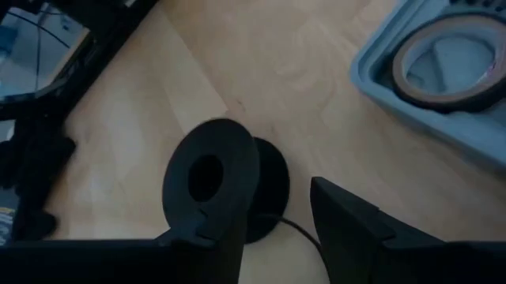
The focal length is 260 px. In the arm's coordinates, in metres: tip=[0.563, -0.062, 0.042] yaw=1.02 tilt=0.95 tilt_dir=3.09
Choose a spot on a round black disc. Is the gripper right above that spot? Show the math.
Round black disc: pixel (269, 189)
Spot straight below the gripper: (309, 200)
Offset right in the image ≈ -0.014 m
Offset up in the image ≈ 0.003 m
Image right, in the arm's axes = (cos(yaw), sin(yaw)) = (cos(1.02), sin(1.02)) = (0.523, 0.852)
Image up, in the arm's axes = (-sin(yaw), cos(yaw)) = (-0.852, 0.523)
Move = offset right × image right + offset up × image up = -0.014 × (0.523, 0.852) + 0.003 × (-0.852, 0.523) = (-0.010, -0.010) m
Target = tip + move = (0.563, -0.062) + (-0.010, -0.010) = (0.553, -0.072) m
Distance to move = √((-0.010)² + (-0.010)²) = 0.014 m
Lined up (within 0.02 m)? 0.014 < 0.02, so yes
